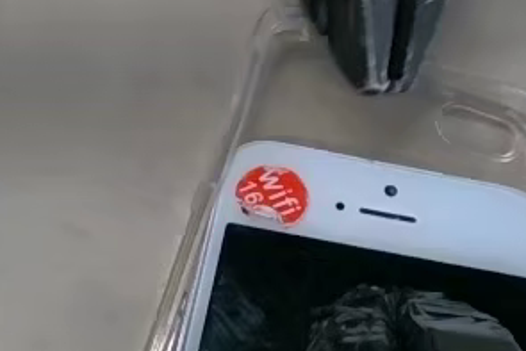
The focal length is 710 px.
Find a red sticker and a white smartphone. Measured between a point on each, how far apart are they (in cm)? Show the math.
Red sticker: at (275, 193), depth ≈ 11.3 cm
White smartphone: at (311, 223), depth ≈ 11.1 cm
Difference in the image plane ≈ 0.8 cm
Depth difference = 11.3 − 11.1 = 0.2 cm
Total distance = √(difference in the image plane² + depth difference²) = √(0.8² + 0.2²) = 0.8 cm
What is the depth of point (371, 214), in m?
0.112
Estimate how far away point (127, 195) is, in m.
0.116
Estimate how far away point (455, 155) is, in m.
0.127
